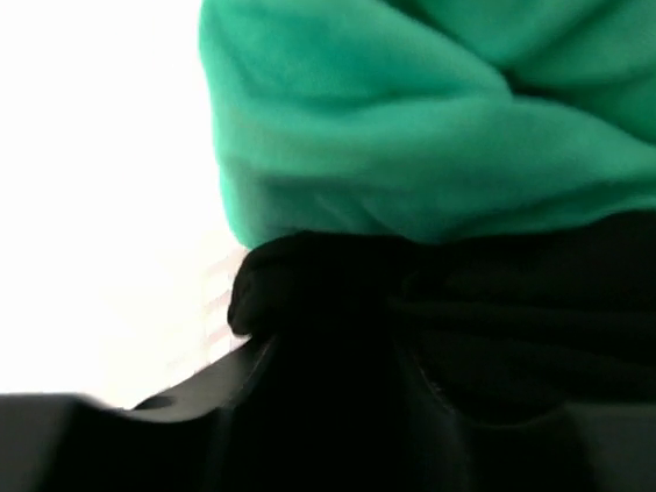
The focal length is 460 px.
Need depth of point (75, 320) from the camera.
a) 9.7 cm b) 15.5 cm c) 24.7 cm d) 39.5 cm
c)
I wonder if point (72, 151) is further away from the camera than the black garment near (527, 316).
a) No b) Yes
b)
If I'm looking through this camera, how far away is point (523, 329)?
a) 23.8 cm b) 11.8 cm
b)
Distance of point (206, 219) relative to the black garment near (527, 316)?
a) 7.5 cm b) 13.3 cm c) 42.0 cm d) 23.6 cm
b)
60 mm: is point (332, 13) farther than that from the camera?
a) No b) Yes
b)
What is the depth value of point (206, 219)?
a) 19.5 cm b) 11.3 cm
a)
